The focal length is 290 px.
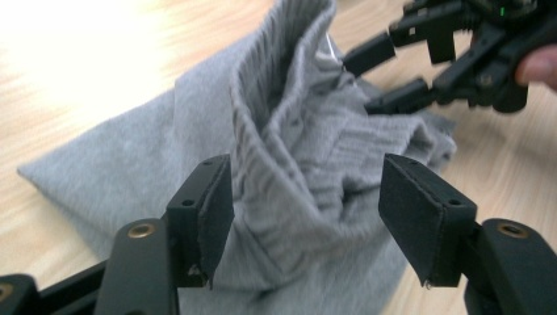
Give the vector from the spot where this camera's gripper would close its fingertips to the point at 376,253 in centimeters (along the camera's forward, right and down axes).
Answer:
(3.7, 4.2, 4.3)

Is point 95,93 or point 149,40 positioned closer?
point 95,93

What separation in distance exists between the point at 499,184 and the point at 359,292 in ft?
0.559

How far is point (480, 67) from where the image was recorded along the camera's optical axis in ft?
0.567

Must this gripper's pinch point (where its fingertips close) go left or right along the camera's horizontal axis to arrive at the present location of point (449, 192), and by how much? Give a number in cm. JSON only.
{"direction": "right", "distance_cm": 3.4}

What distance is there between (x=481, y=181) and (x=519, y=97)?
67 millimetres

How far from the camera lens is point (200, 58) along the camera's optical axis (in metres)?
0.253

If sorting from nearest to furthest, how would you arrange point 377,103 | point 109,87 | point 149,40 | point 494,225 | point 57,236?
point 494,225, point 57,236, point 377,103, point 109,87, point 149,40

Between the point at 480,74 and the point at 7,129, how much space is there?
290mm

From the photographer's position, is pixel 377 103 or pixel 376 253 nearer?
pixel 376 253

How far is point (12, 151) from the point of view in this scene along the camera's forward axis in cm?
16.8

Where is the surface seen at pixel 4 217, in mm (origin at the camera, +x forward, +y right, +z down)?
(146, -141, 31)

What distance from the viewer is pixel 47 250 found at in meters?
0.140

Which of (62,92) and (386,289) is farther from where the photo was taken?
(62,92)

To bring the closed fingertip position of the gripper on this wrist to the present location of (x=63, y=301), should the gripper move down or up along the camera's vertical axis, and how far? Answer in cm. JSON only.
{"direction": "down", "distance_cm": 2.3}

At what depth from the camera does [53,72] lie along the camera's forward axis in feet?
0.693

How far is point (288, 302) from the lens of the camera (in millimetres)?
120

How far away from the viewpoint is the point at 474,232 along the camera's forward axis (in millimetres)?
67

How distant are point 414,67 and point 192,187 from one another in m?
0.307

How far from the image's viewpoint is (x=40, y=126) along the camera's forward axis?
0.596 feet

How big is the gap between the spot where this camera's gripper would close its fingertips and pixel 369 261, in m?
0.069

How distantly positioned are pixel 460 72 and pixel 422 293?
13.2 centimetres

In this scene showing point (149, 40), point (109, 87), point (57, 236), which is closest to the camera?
point (57, 236)

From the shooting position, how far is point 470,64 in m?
0.170

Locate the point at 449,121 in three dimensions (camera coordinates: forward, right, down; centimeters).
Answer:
(25.8, 15.6, -3.3)

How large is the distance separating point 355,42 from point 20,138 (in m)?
0.307

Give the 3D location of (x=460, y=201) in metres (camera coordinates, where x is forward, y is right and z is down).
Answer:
(0.067, 0.043, 0.010)
